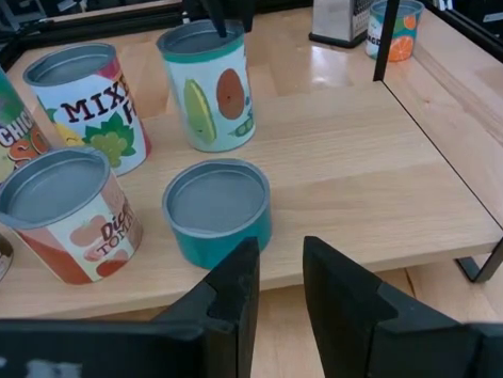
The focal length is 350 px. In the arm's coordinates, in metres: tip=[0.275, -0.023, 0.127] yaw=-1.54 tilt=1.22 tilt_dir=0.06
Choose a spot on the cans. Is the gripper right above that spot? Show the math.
Cans: at (217, 211)
Spot straight below the gripper: (286, 365)
Offset right in the image ~ -0.033 m
Offset up in the image ~ 0.076 m
Image right, in the arm's axes = (cos(yaw), sin(yaw)) = (cos(-1.54), sin(-1.54)) = (0.031, -1.000)
Image up, in the arm's axes = (-sin(yaw), cos(yaw)) = (1.000, 0.031)
Move = offset right * image right + offset up * image up = -0.033 * (0.031, -1.000) + 0.076 * (1.000, 0.031) = (0.075, 0.035) m
Goal = tip + move = (0.275, -0.023) + (0.075, 0.035) = (0.350, 0.012) m
Distance to move = sqrt(0.075**2 + 0.035**2) = 0.083 m
Lined up (within 0.02 m)? 0.083 >= 0.02, so no
